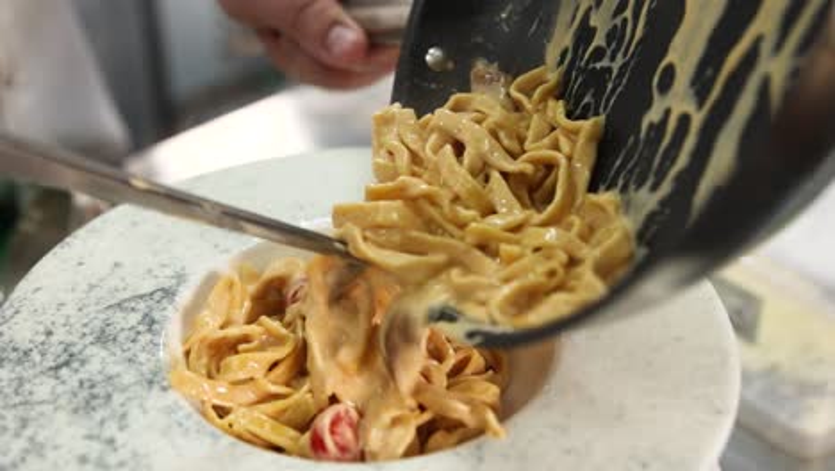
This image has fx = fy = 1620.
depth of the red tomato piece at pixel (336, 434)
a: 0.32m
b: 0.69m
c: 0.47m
b
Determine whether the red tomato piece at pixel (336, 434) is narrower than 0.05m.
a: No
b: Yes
b
